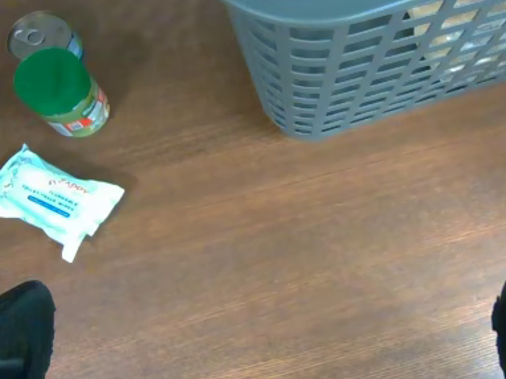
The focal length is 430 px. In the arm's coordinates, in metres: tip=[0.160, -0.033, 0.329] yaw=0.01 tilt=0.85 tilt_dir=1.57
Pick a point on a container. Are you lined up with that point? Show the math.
Container: at (57, 90)
Spot straight below the gripper: (282, 325)
Gap right in the picture ≈ -0.222 m
Gap up in the picture ≈ 0.207 m
Picture right, in the arm's axes = (cos(yaw), sin(yaw)) = (cos(0.01), sin(0.01)) = (1.000, 0.010)
Picture up, in the arm's axes = (-sin(yaw), cos(yaw)) = (-0.010, 1.000)
Move = gap right · picture right + gap up · picture up = -0.222 · (1.000, 0.010) + 0.207 · (-0.010, 1.000) = (-0.224, 0.205) m
New position = tip + move = (0.160, -0.033) + (-0.224, 0.205) = (-0.064, 0.172) m
Length of the move = √((-0.224)² + 0.205²) = 0.304 m
Lined up (within 0.02 m)? 0.304 ≥ 0.02, so no
